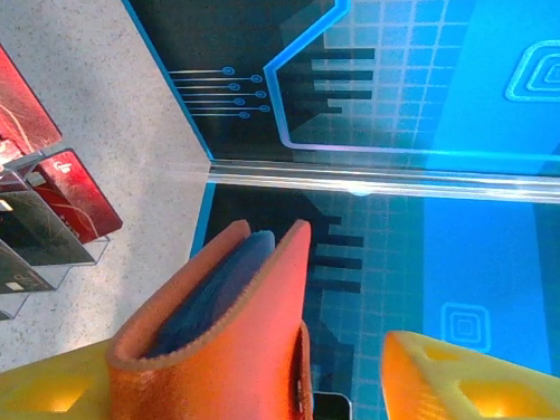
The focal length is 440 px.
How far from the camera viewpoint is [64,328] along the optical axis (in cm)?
44.6

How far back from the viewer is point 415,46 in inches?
21.79

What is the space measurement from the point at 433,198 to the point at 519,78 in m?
0.297

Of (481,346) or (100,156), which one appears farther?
(481,346)

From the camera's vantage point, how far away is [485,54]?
548mm

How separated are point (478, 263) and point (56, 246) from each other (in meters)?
0.695

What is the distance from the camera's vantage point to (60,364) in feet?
0.239

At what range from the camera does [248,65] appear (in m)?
0.623

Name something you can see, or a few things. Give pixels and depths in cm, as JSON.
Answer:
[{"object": "desk", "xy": [81, 38], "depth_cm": 43.3}, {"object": "card holder", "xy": [237, 351], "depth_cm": 7.3}]

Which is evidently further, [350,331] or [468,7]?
[350,331]

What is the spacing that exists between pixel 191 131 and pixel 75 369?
701 mm

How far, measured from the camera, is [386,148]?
2.548 ft

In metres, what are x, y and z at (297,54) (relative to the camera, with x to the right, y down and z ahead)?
(0.024, -0.215, 0.591)

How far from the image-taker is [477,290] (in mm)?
756

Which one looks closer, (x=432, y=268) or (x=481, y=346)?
(x=481, y=346)

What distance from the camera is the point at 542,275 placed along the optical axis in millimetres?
749

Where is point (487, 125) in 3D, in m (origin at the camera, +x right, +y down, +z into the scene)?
(0.324, -0.132, 0.678)

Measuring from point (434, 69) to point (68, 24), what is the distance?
0.452 meters
